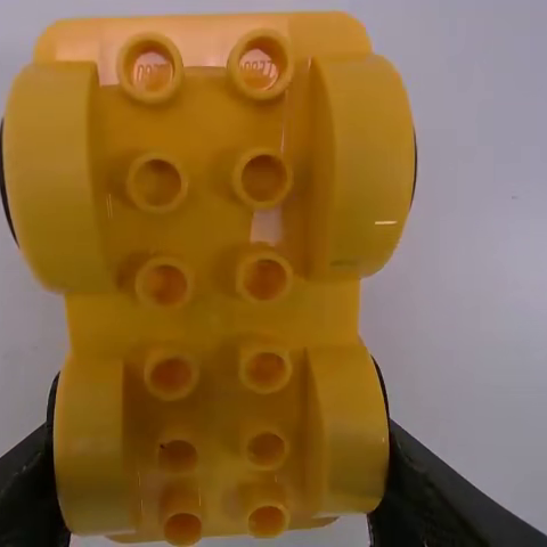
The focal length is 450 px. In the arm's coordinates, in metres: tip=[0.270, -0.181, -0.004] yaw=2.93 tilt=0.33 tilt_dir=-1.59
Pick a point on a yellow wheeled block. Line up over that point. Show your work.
Yellow wheeled block: at (210, 168)
Going straight down, the gripper lands at: (213, 439)
Error right in the image ≈ 0.001 m
Error up in the image ≈ 0.054 m
Image right, in the arm's axes = (cos(yaw), sin(yaw)) = (cos(2.93), sin(2.93)) = (-0.978, 0.210)
Image up, in the arm's axes = (-sin(yaw), cos(yaw)) = (-0.210, -0.978)
Move = error right · image right + error up · image up = 0.001 · (-0.978, 0.210) + 0.054 · (-0.210, -0.978) = (-0.012, -0.053) m
Goal = tip + move = (0.270, -0.181) + (-0.012, -0.053) = (0.258, -0.234) m
Distance to move = √((-0.012)² + (-0.053)²) = 0.054 m
Lined up to begin with (within 0.02 m)? 0.054 ≥ 0.02, so no
